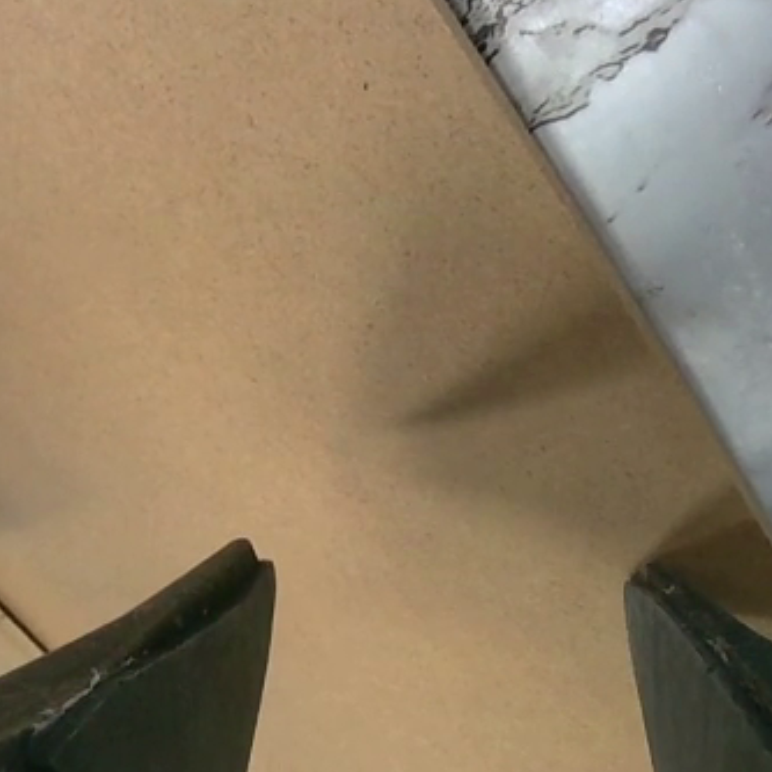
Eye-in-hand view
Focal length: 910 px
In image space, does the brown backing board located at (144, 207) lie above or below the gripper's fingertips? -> In the 2D image, the brown backing board located at (144, 207) is above the gripper's fingertips.
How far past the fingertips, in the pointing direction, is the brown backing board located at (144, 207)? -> Still 54 millimetres.
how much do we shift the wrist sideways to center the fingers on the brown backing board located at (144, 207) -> Estimate: 53 millimetres left.
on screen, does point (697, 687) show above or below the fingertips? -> In the picture, point (697, 687) is below the fingertips.
